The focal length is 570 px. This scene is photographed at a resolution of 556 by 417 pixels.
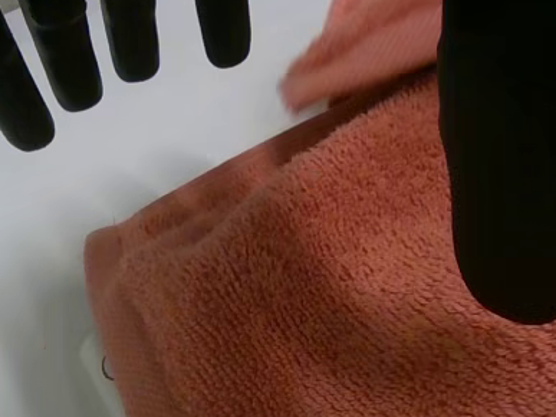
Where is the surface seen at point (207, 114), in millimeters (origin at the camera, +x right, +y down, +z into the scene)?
(-42, -55, 333)

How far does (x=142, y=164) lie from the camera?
30.1 cm

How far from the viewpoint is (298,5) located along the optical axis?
17.10 inches

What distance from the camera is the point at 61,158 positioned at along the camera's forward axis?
1.026 ft

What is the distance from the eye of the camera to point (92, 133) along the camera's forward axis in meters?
0.33

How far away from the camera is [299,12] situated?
1.397 ft

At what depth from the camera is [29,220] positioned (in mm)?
275

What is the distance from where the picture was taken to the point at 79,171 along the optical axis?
30.2 centimetres

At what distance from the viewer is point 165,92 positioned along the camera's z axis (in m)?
0.36

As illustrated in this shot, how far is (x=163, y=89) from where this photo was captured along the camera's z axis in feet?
1.18

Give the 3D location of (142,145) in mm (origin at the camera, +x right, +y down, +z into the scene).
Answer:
(-76, -35, 315)
